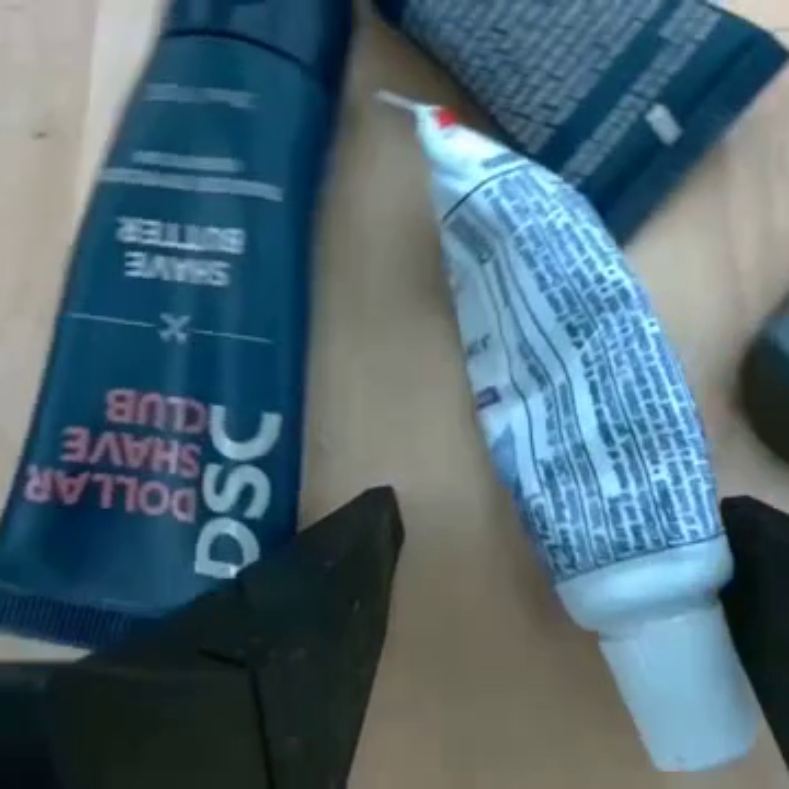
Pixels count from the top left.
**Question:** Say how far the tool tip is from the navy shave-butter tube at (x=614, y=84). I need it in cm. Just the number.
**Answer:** 6.7

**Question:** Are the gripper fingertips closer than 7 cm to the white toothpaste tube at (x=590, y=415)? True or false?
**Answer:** True

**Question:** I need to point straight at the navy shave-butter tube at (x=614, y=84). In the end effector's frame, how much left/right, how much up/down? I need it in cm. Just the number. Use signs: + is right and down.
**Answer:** [1.0, -6.3]

